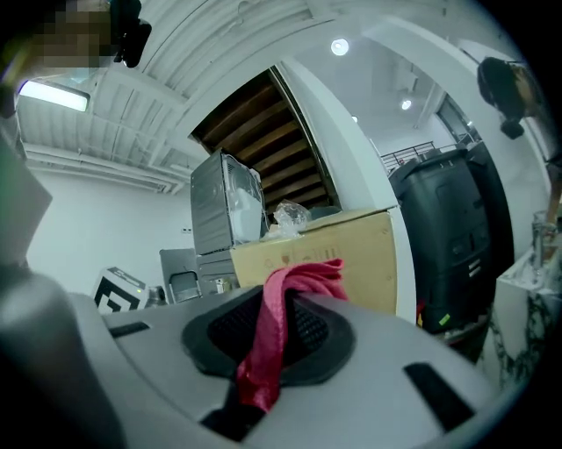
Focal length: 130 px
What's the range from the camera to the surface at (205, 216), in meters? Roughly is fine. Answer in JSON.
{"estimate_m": 1.01}

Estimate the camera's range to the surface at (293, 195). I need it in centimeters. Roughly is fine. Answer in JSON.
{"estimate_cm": 227}

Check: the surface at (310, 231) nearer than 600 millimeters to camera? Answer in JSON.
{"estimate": true}

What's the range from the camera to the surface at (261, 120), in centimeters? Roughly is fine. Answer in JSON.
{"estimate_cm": 135}

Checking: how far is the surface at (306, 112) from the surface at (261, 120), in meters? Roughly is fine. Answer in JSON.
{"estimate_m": 0.60}

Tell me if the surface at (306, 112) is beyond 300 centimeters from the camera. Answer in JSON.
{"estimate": false}

